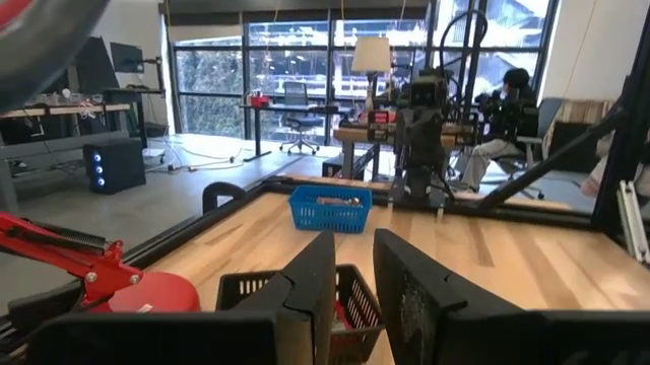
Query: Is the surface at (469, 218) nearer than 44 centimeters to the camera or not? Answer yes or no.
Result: no
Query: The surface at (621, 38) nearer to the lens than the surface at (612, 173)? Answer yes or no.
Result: no
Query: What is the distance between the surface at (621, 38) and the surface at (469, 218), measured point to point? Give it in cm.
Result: roughly 433.9 centimeters
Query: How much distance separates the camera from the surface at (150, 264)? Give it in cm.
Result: It's 48.1 centimeters away.
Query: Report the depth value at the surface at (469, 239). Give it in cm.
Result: Looks like 59.5 centimeters.
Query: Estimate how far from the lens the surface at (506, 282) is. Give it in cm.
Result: That's 46.5 centimeters.
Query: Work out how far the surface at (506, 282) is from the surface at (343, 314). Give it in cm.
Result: Best guess: 25.5 centimeters.
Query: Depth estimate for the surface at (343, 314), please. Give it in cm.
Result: About 36.8 centimeters.
